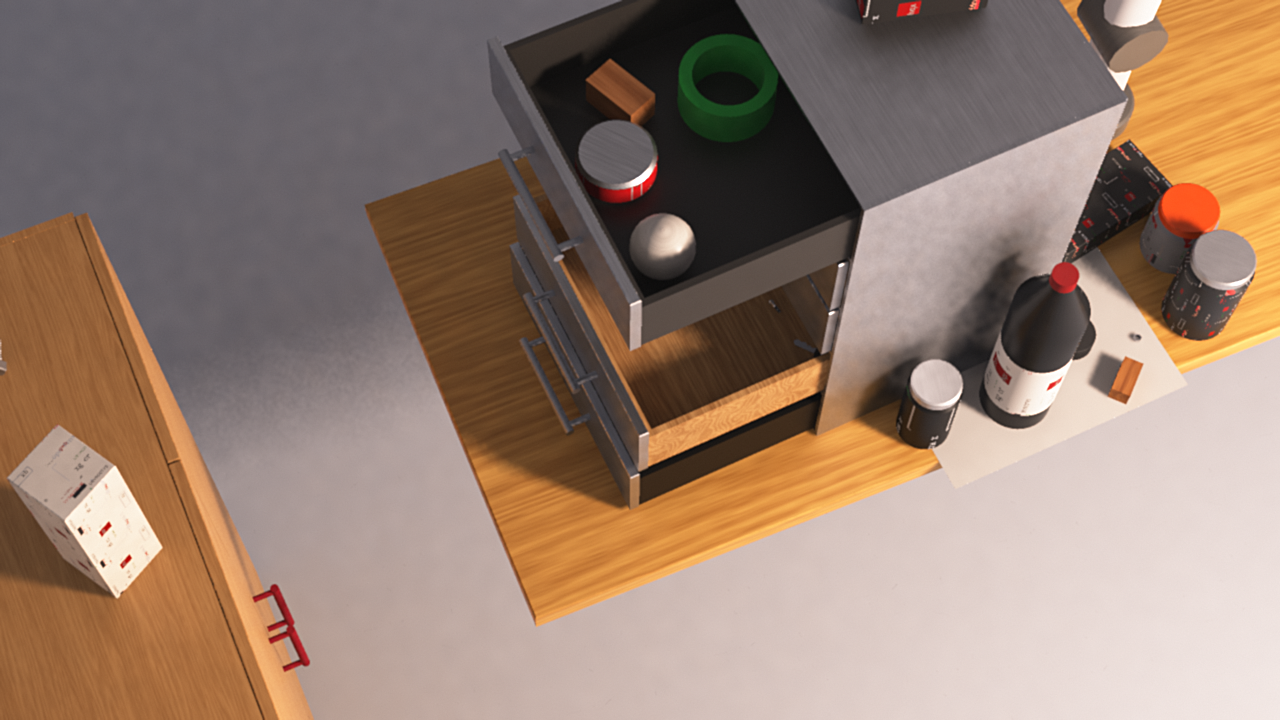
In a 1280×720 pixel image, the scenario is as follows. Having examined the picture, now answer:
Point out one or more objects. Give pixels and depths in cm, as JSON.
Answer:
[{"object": "jar", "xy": [1209, 285], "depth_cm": 235.4}]

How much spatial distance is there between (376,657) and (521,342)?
927 mm

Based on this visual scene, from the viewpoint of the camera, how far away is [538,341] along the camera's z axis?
239.7 cm

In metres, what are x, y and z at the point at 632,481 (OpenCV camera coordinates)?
(-0.009, 0.140, 2.280)

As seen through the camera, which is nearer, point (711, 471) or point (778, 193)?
point (778, 193)

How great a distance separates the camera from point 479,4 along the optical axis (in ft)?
12.12

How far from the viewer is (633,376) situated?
2316mm

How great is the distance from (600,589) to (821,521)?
98.4 cm

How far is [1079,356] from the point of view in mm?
2449

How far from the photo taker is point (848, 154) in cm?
195.9

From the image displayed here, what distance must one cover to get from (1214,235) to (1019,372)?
30.9 cm

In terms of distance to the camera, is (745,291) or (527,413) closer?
(745,291)

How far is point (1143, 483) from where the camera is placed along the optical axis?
3276 millimetres

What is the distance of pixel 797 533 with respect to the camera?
3232mm

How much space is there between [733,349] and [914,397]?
218 millimetres

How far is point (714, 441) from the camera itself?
7.581 feet

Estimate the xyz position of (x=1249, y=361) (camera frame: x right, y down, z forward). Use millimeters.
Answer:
(1038, 3, 3378)

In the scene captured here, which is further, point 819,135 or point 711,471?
point 711,471
